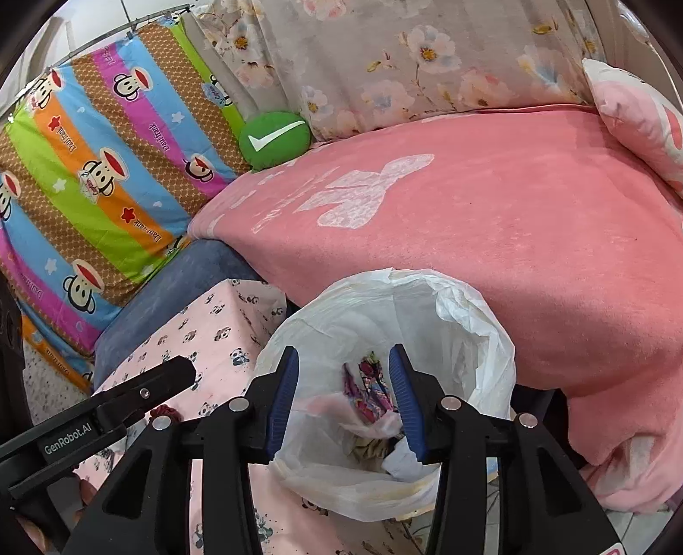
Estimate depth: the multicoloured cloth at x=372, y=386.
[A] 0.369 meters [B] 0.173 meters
[A] 0.369 meters
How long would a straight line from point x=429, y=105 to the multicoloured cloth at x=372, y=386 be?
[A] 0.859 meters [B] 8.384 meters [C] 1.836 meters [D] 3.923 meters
[A] 0.859 meters
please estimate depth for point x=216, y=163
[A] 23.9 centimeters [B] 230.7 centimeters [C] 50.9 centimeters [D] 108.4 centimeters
[D] 108.4 centimeters
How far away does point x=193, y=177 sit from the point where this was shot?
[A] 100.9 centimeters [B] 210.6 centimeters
[A] 100.9 centimeters
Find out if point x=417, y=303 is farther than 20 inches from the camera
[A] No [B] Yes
[A] No
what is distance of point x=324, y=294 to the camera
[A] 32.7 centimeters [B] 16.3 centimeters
[A] 32.7 centimeters
